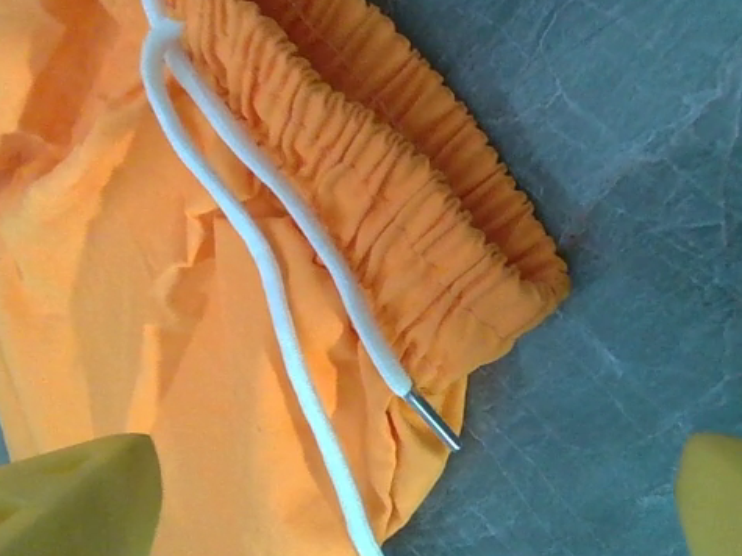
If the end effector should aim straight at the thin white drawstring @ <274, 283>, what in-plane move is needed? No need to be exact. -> left by 33 millimetres and up by 2 millimetres
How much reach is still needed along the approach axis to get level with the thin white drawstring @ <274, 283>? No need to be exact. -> roughly 51 millimetres
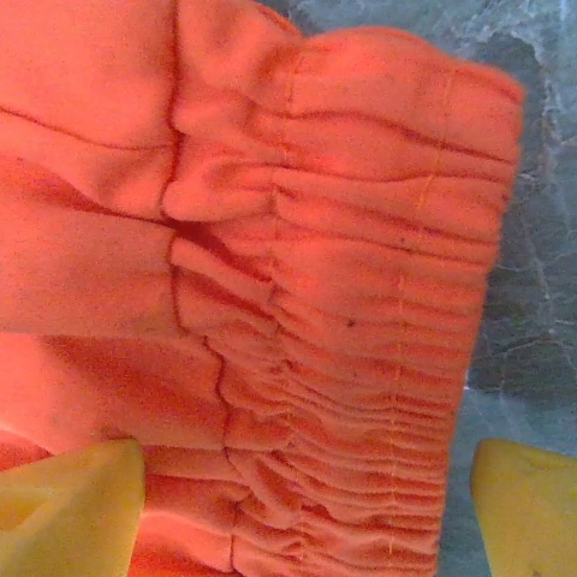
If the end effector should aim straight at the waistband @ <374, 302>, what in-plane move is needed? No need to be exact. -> right by 11 millimetres and up by 35 millimetres
